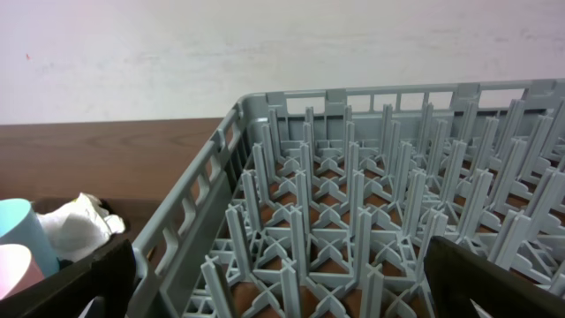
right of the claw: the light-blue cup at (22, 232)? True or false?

False

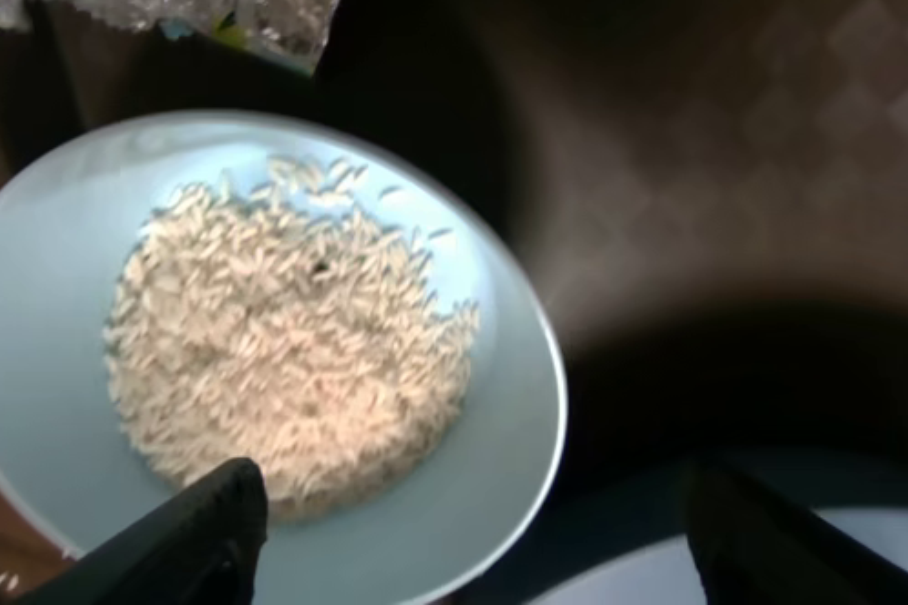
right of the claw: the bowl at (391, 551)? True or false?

False

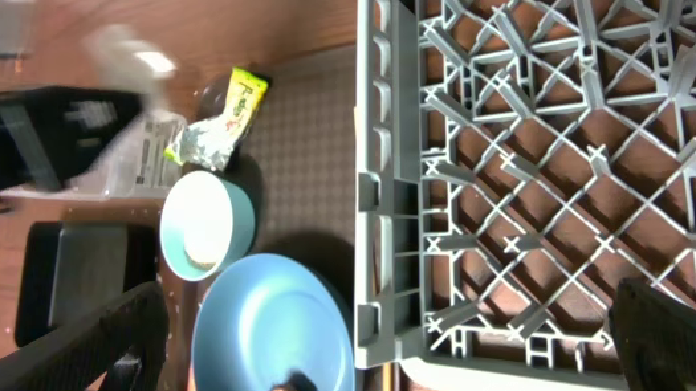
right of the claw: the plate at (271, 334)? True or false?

False

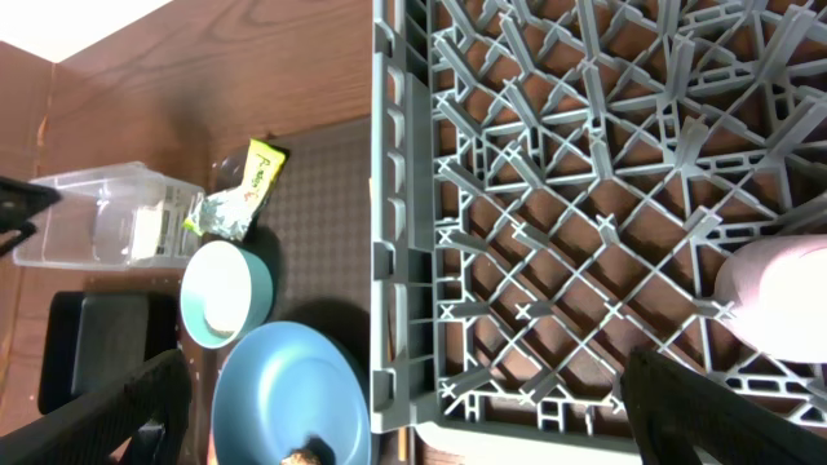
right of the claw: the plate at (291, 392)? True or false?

False

